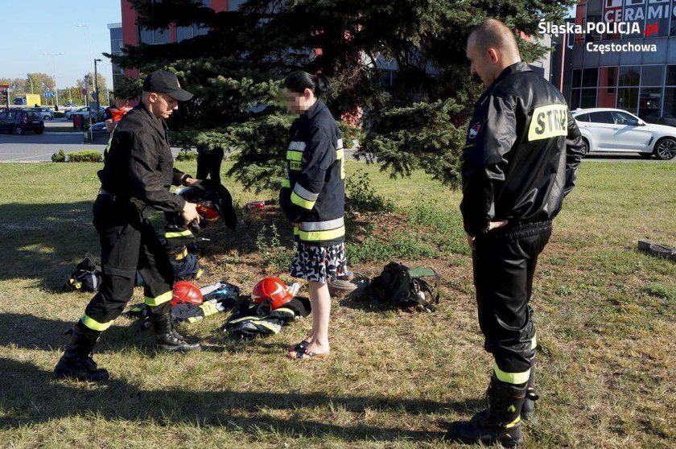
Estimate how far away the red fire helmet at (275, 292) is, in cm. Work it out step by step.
Edge pixels: (251, 295), (293, 295)
Real size ≈ 37.1 cm
Size in the image = 293 - 251 = 42 px
Focal length ≈ 590 px
Distance from the camera = focal length · real size / size in the image = 590 · 37.1 / 42 = 521.2 cm
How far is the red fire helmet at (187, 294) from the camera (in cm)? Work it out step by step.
Edge pixels: (172, 295), (203, 295)
Real size ≈ 28.3 cm
Size in the image = 203 - 172 = 31 px
Distance from the camera = focal length · real size / size in the image = 590 · 28.3 / 31 = 538.6 cm
